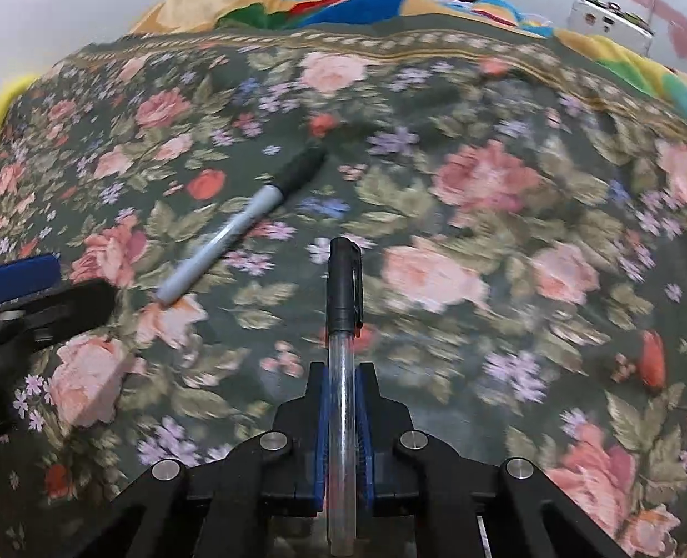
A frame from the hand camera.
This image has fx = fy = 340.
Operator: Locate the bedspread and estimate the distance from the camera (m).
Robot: (511, 235), 0.155 meters
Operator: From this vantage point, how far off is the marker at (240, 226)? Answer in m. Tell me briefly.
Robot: The marker at (240, 226) sits 0.163 meters from the camera.
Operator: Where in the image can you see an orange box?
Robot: I can't answer that: there isn't an orange box in the photo.
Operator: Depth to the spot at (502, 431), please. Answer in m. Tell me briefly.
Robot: The distance from the camera to the spot at (502, 431) is 0.108 meters.
